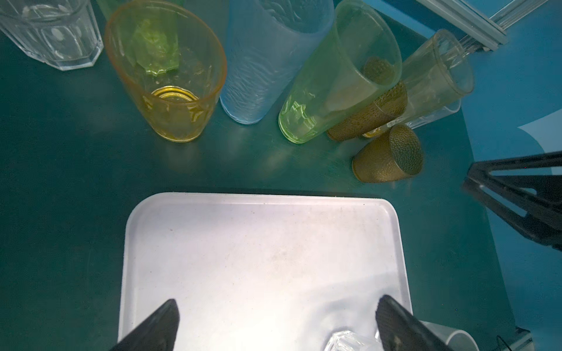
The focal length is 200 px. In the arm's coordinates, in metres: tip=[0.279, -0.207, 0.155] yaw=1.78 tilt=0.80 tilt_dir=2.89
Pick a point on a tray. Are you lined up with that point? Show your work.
Tray: at (278, 271)
Going straight down, the gripper lands at: (222, 272)
Offset right in the image ~ 0.067 m
Offset up in the image ~ -0.003 m
Image right, in the arm's axes = (cos(yaw), sin(yaw)) = (cos(1.78), sin(1.78)) = (-0.208, 0.978)
Image up, in the arm's axes = (-sin(yaw), cos(yaw)) = (-0.978, -0.208)
Move = offset right * image right + offset up * image up = 0.067 * (-0.208, 0.978) + (-0.003) * (-0.978, -0.208) = (-0.011, 0.066) m
Target = tip + move = (0.279, -0.207) + (-0.011, 0.066) = (0.268, -0.141) m
Length of the move = sqrt((-0.011)**2 + 0.066**2) = 0.067 m
Lined up (within 0.02 m)? 0.067 >= 0.02, so no
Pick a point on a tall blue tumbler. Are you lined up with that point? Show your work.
Tall blue tumbler: at (278, 31)
Going straight down, the gripper lands at: (222, 272)
Offset right in the image ~ 0.006 m
Offset up in the image ~ 0.165 m
Image right, in the arm's axes = (cos(yaw), sin(yaw)) = (cos(1.78), sin(1.78)) = (-0.208, 0.978)
Image up, in the arm's axes = (-sin(yaw), cos(yaw)) = (-0.978, -0.208)
Move = offset right * image right + offset up * image up = 0.006 * (-0.208, 0.978) + 0.165 * (-0.978, -0.208) = (-0.163, -0.028) m
Target = tip + move = (0.279, -0.207) + (-0.163, -0.028) = (0.116, -0.235) m
Length of the move = sqrt((-0.163)**2 + (-0.028)**2) = 0.165 m
Lined up (within 0.02 m)? 0.165 >= 0.02, so no
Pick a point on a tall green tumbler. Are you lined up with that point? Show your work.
Tall green tumbler: at (352, 68)
Going straight down, the gripper lands at: (222, 272)
Offset right in the image ~ 0.071 m
Offset up in the image ~ 0.158 m
Image right, in the arm's axes = (cos(yaw), sin(yaw)) = (cos(1.78), sin(1.78)) = (-0.208, 0.978)
Image up, in the arm's axes = (-sin(yaw), cos(yaw)) = (-0.978, -0.208)
Move = offset right * image right + offset up * image up = 0.071 * (-0.208, 0.978) + 0.158 * (-0.978, -0.208) = (-0.169, 0.037) m
Target = tip + move = (0.279, -0.207) + (-0.169, 0.037) = (0.110, -0.170) m
Length of the move = sqrt((-0.169)**2 + 0.037**2) = 0.173 m
Lined up (within 0.02 m)? 0.173 >= 0.02, so no
